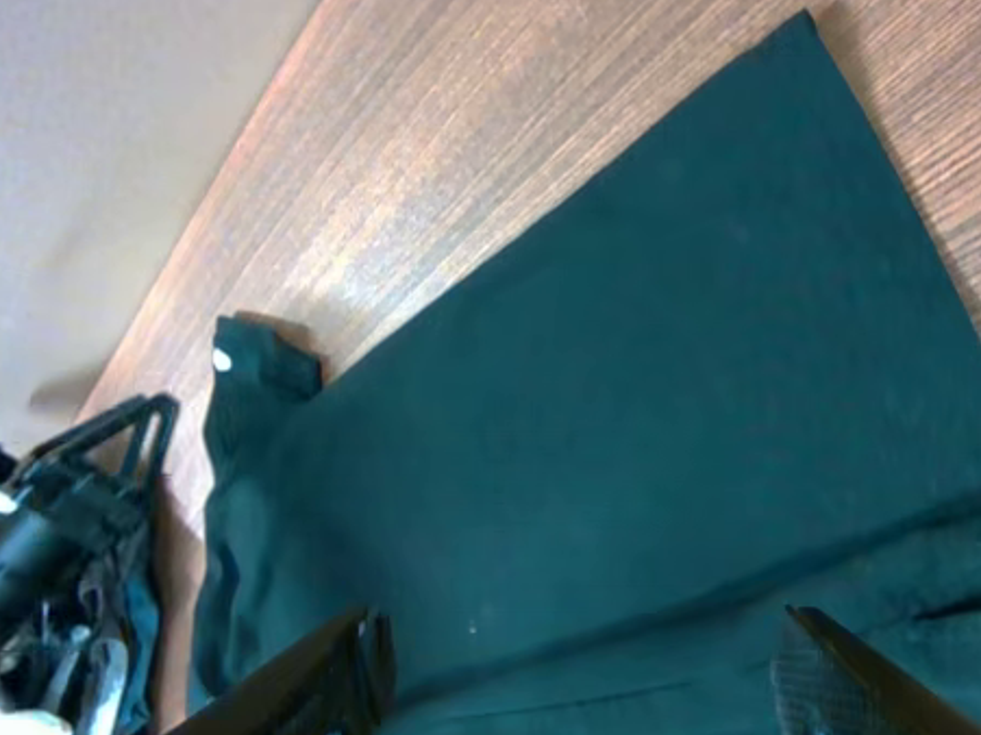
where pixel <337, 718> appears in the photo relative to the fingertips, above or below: below
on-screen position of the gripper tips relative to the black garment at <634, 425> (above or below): below
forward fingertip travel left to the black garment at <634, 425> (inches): 8.8
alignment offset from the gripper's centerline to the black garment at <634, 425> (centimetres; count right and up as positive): [+2.2, -8.7]
